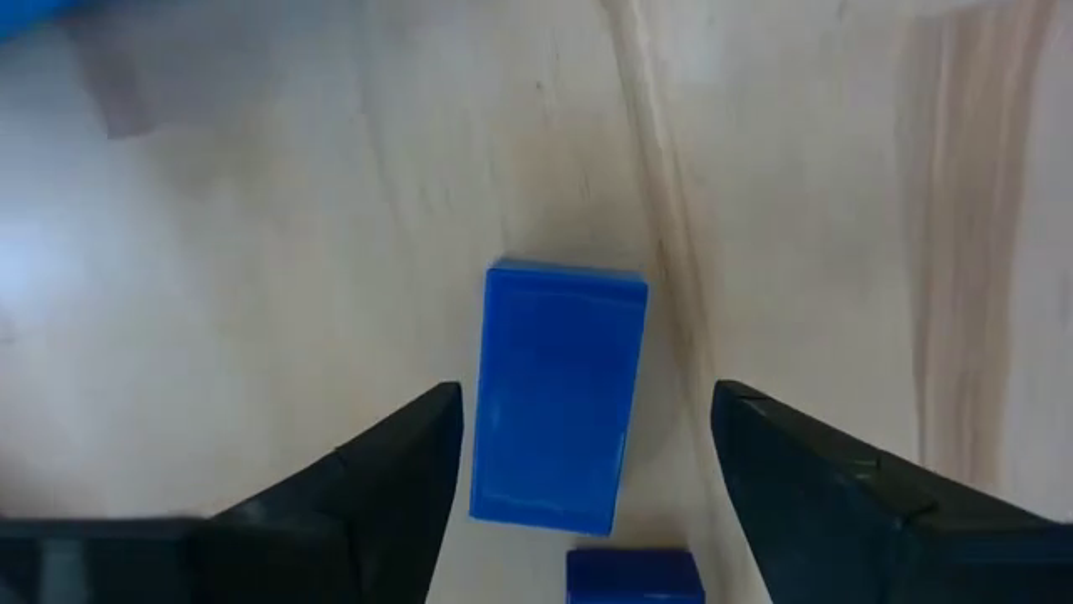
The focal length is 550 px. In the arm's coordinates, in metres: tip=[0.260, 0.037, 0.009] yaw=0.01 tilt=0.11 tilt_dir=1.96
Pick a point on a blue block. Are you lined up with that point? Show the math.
Blue block: pixel (559, 391)
Spot straight below the gripper: (590, 391)
Offset right in the picture ≈ -0.007 m
Offset up in the picture ≈ 0.000 m
Picture right, in the arm's axes = (cos(yaw), sin(yaw)) = (cos(0.01), sin(0.01)) = (1.000, 0.010)
Picture up, in the arm's axes = (-sin(yaw), cos(yaw)) = (-0.010, 1.000)
Move = offset right * picture right + offset up * picture up = -0.007 * (1.000, 0.010) + 0.000 * (-0.010, 1.000) = (-0.007, 0.000) m
Target = tip + move = (0.260, 0.037) + (-0.007, 0.000) = (0.253, 0.037) m
Distance to move = sqrt((-0.007)^2 + 0.000^2) = 0.007 m
Lined up (within 0.02 m)? 0.007 < 0.02, so yes
